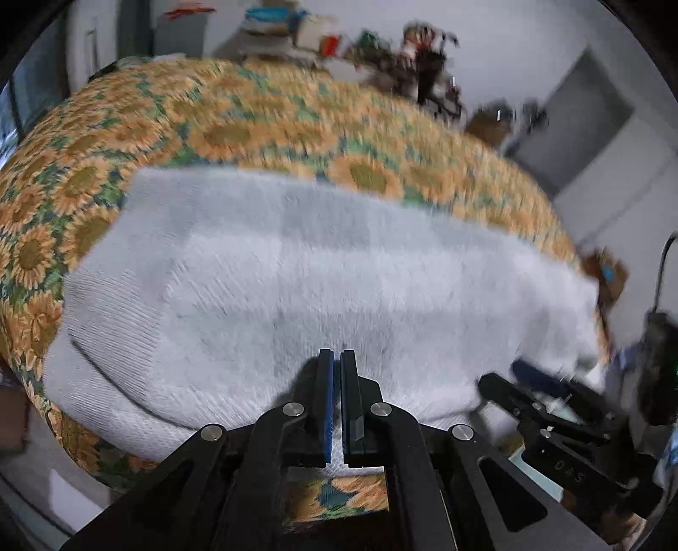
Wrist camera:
The camera sees the surface at <328, 264> at a depth of 161 millimetres.
As the crow flies, the surface at <397, 350> to the sunflower-print cloth at <220, 127> is 270 millimetres.
Seen from the camera, the sunflower-print cloth at <220, 127> lies further off than the white knit sweater at <322, 271> by about 64 millimetres.
From the camera's viewpoint, the closer of the surface at <232, 391> and the surface at <397, 350> is the surface at <232, 391>.
Of the surface at <471, 152> and the surface at <330, 121>, the one farther from the camera is the surface at <471, 152>.
